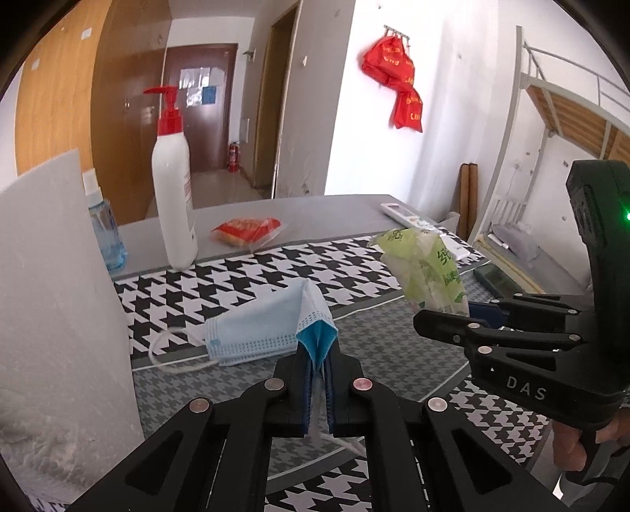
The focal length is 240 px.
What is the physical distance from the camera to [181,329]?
0.18 meters

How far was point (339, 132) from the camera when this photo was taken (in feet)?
3.71

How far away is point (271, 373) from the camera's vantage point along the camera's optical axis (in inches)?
6.60

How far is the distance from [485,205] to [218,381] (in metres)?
1.43

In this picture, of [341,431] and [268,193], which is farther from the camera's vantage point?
[268,193]

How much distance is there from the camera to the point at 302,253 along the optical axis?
0.981 ft

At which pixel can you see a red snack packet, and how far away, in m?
(248,230), 0.285 m

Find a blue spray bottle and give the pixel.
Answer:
(104, 232)

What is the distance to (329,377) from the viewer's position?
8.2 cm

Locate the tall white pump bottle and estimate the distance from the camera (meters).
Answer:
[173,197], 0.197 meters

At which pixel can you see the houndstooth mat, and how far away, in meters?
(236, 276), 0.249 meters

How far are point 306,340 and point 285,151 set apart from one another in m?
1.91

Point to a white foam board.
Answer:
(47,295)

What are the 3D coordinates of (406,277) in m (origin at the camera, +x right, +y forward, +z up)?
(0.060, 0.155, -0.002)

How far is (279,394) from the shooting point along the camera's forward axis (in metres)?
0.07

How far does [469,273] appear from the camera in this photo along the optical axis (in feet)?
1.05

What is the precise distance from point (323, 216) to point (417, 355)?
0.27m

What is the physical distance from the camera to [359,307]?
236 millimetres

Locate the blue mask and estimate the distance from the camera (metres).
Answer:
(268,327), 0.172 metres

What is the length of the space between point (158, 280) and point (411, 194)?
1.78 metres

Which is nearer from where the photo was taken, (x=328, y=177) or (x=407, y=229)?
(x=407, y=229)

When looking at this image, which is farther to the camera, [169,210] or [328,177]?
[328,177]

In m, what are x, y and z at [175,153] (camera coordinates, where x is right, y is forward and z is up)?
(-0.132, 0.178, 0.113)
